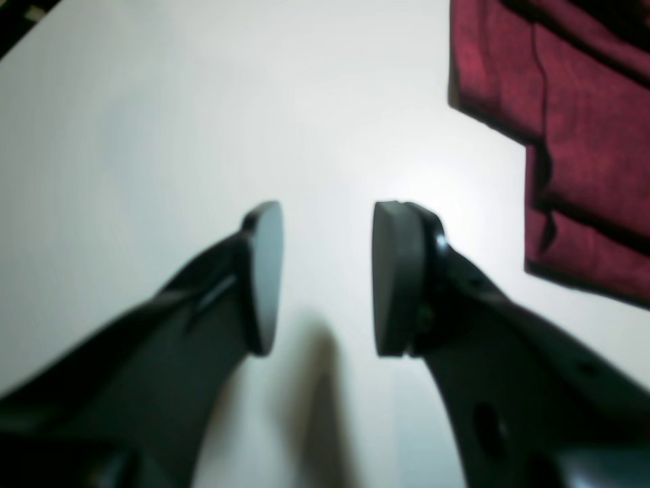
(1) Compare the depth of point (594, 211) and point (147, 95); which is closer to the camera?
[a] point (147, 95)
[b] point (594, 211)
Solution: [b] point (594, 211)
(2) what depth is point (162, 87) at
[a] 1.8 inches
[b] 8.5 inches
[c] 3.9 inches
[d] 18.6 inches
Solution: [b] 8.5 inches
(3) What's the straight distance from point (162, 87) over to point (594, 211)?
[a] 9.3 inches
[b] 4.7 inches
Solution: [a] 9.3 inches
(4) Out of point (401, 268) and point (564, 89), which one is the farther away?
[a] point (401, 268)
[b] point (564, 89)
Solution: [b] point (564, 89)
